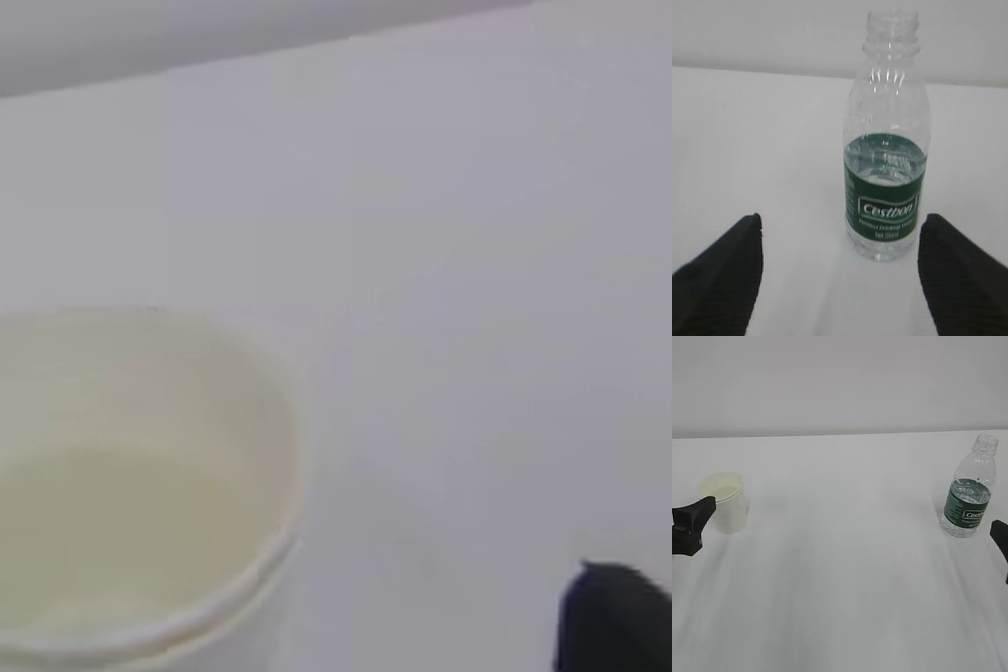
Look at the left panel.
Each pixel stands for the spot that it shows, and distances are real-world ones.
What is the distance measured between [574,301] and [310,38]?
19.3 centimetres

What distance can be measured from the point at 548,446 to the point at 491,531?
3.2cm

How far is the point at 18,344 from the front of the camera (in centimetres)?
21.0

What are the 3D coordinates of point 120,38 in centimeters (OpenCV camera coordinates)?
(-7.6, -10.5, 48.6)

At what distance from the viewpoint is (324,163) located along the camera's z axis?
425 millimetres

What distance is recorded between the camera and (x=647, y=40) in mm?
499

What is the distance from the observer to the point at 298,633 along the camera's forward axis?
27.7cm

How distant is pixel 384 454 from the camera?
12.64 inches

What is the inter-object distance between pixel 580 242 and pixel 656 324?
3.9 centimetres

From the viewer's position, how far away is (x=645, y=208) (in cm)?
41.1

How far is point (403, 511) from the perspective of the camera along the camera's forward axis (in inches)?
12.07

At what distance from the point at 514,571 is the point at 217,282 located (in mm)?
121

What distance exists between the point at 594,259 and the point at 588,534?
0.106 metres

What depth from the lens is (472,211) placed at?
40.6 cm

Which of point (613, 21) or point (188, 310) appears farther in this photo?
point (613, 21)

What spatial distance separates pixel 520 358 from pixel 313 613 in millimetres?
100

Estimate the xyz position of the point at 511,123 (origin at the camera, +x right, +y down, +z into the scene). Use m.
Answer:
(0.055, -0.067, 0.448)

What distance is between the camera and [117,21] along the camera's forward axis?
48.1 centimetres

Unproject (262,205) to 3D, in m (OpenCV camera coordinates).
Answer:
(-0.021, -0.038, 0.404)
